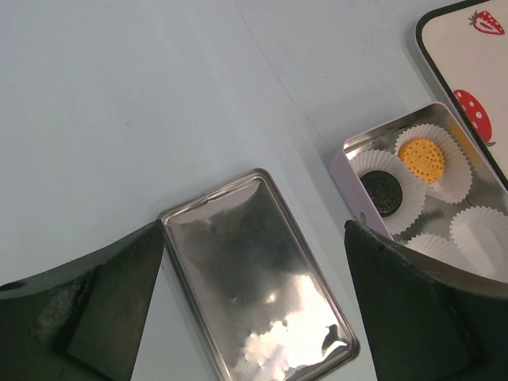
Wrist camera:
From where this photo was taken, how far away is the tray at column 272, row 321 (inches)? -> 10.8 in
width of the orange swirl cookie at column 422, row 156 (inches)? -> 1.9 in
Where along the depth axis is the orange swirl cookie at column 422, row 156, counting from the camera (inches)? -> 12.0 in
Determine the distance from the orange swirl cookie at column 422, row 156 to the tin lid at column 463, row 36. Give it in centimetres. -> 18.6 cm
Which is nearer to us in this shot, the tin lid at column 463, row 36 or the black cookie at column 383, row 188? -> the black cookie
